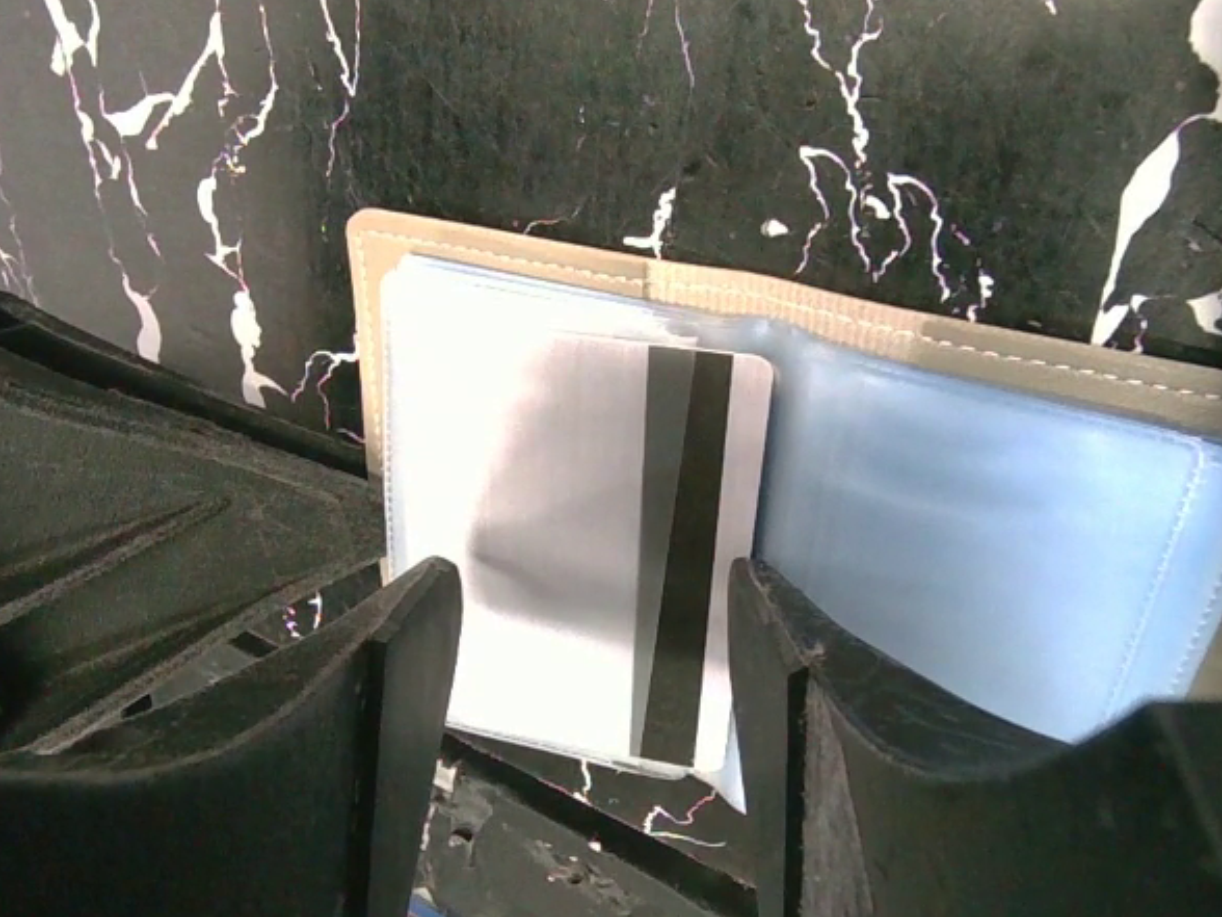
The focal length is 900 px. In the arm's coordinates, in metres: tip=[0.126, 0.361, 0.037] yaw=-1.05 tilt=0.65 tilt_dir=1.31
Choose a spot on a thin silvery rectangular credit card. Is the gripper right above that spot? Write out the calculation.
Thin silvery rectangular credit card: at (570, 437)
Spot straight below the gripper: (623, 546)
Gap right in the image ≈ -0.010 m
Gap up in the image ≈ 0.018 m
Image right, in the arm's axes = (cos(yaw), sin(yaw)) = (cos(-1.05), sin(-1.05)) = (0.498, -0.867)
Image up, in the arm's axes = (-sin(yaw), cos(yaw)) = (0.867, 0.498)
Move = gap right · image right + gap up · image up = -0.010 · (0.498, -0.867) + 0.018 · (0.867, 0.498) = (0.011, 0.018) m
New position = tip + move = (0.126, 0.361) + (0.011, 0.018) = (0.137, 0.379) m
Distance to move = √(0.011² + 0.018²) = 0.021 m
Lined up (within 0.02 m)? 0.021 ≥ 0.02, so no
